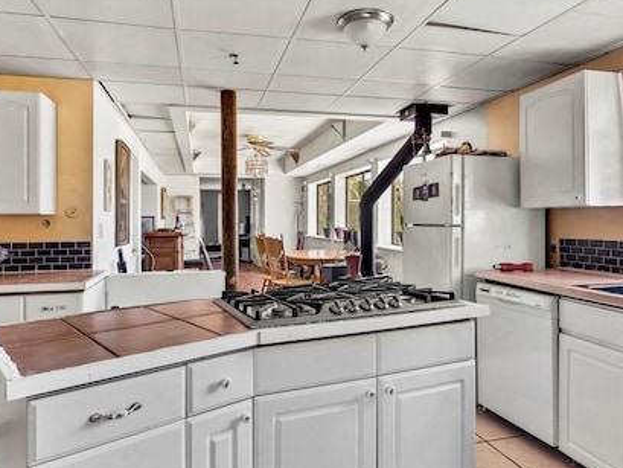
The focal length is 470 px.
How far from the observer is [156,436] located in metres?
1.30

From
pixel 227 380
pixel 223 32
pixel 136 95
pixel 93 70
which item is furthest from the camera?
pixel 136 95

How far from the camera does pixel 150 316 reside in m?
1.75

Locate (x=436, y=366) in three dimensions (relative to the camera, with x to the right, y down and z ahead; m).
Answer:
(0.48, 0.51, 1.84)

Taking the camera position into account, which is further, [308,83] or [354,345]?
[308,83]

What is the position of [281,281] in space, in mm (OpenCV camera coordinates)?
(-374, 571, 5743)

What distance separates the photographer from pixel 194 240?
11324 mm

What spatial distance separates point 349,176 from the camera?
26.5 ft

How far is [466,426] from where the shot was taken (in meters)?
1.90

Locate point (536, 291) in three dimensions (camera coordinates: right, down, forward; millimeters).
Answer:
(1229, 313, 2584)

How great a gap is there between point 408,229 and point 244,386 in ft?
8.46

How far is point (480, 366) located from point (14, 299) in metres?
2.83

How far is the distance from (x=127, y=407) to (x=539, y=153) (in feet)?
9.21

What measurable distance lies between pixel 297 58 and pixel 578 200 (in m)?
1.86

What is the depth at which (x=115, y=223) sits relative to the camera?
403cm

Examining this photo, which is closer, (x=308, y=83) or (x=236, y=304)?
(x=236, y=304)

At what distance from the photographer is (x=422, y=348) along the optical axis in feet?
5.92

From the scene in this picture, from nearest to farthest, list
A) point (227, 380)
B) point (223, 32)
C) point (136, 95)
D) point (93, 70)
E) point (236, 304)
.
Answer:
1. point (227, 380)
2. point (236, 304)
3. point (223, 32)
4. point (93, 70)
5. point (136, 95)

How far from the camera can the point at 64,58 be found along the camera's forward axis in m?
2.83

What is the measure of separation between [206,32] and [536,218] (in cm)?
254

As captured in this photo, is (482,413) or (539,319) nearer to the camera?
(539,319)

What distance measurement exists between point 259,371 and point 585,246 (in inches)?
99.4

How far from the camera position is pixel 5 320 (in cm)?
257
